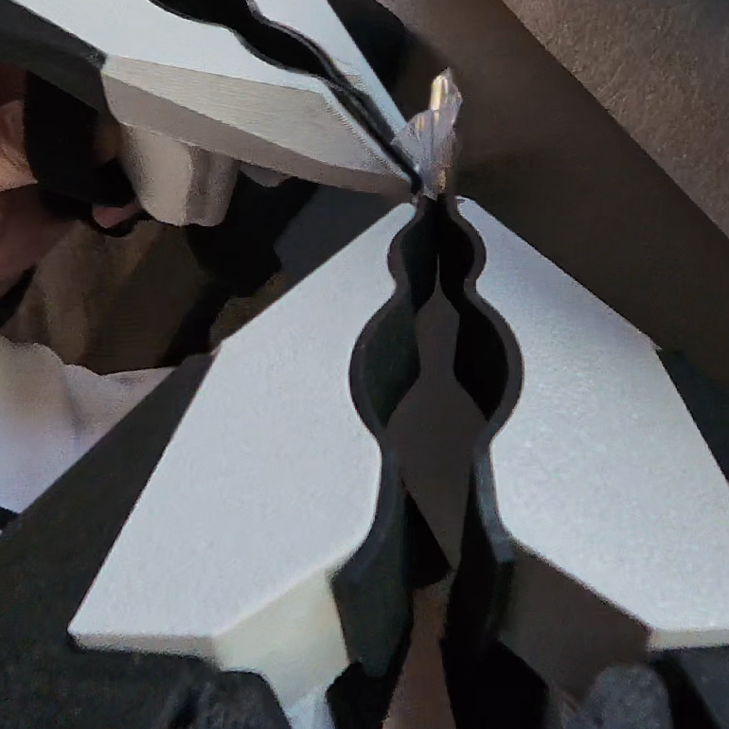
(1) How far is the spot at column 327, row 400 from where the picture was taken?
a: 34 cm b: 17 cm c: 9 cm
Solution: c
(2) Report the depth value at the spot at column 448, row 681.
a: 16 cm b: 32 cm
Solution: a
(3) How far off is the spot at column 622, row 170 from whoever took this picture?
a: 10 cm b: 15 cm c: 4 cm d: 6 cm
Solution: b
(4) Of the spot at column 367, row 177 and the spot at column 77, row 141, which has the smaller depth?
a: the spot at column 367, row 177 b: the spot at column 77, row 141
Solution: a
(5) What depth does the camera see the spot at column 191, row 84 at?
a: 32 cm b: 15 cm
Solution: b
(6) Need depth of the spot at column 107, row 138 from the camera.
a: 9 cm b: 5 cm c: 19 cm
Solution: c
